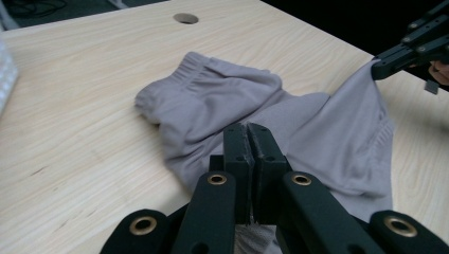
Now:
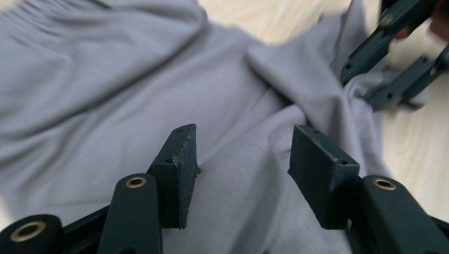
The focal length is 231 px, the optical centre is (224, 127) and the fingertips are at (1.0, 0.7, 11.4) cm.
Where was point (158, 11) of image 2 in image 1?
[253, 78]
